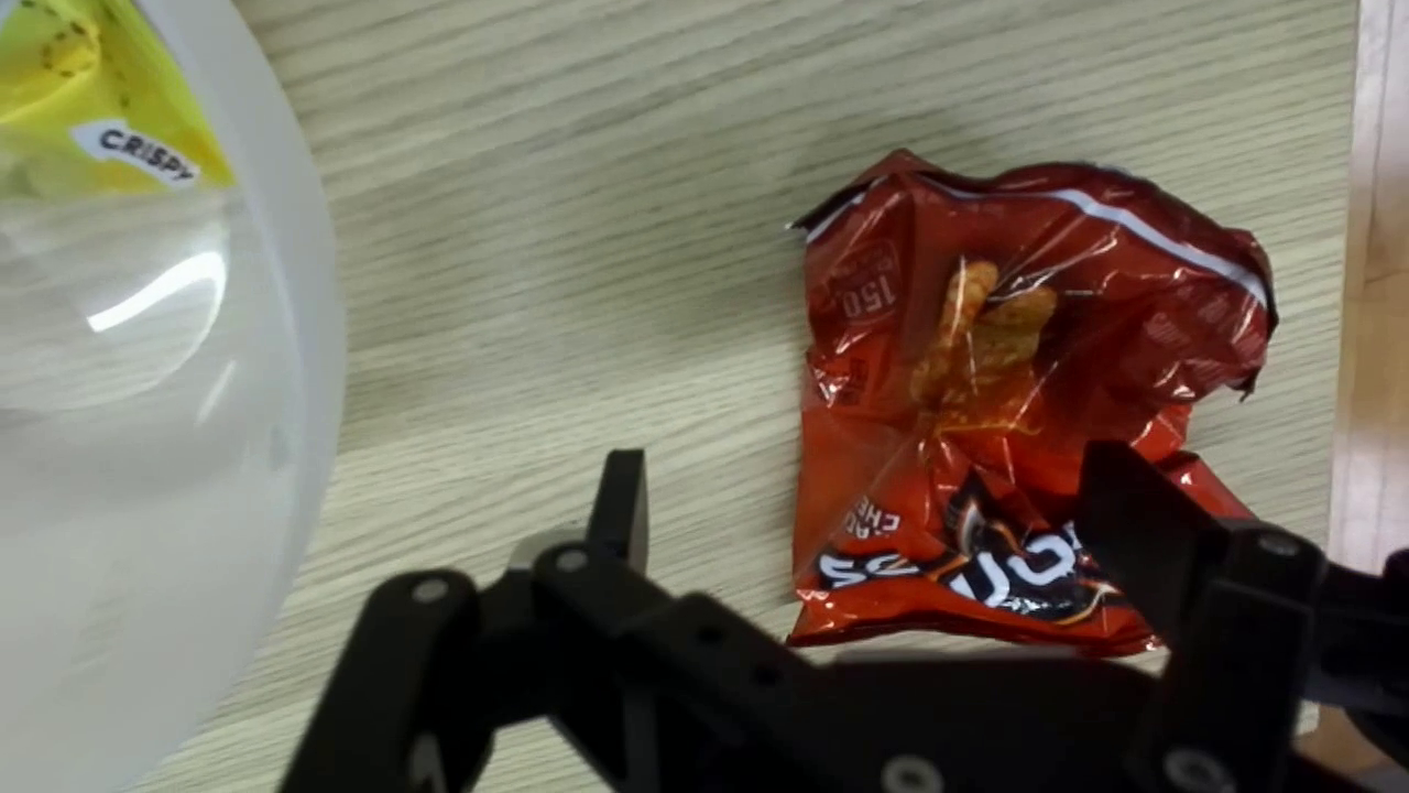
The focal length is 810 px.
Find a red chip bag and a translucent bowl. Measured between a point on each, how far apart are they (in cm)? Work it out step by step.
Red chip bag: at (981, 375), depth: about 18.1 cm
Translucent bowl: at (110, 550), depth: about 21.3 cm
Offset in the image plane: about 22.3 cm
Depth offset = 21.3 - 18.1 = 3.2 cm
Distance = sqrt(offset in the image plane^2 + depth offset^2) = sqrt(22.3^2 + 3.2^2) = 22.5 cm
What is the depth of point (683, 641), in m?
0.092
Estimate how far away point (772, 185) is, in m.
0.198
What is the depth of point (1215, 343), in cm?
16.8
